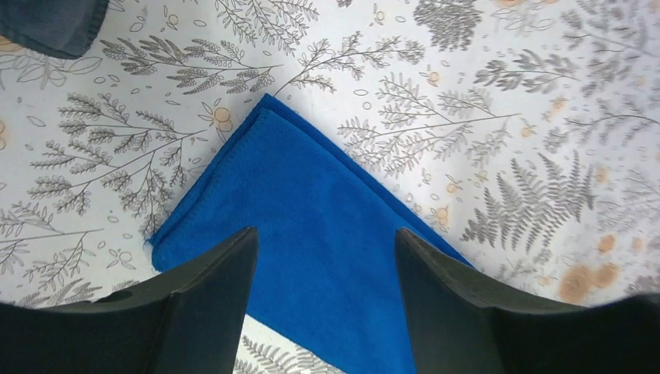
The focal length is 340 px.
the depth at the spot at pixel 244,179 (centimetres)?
25.1 cm or so.
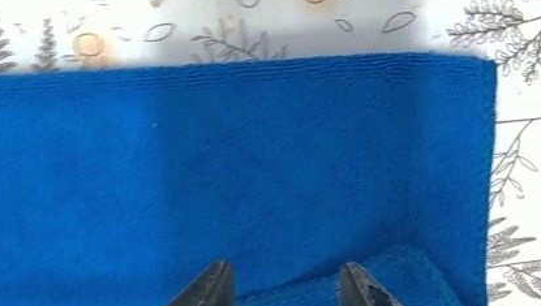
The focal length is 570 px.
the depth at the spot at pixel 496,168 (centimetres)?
19.7 cm or so.
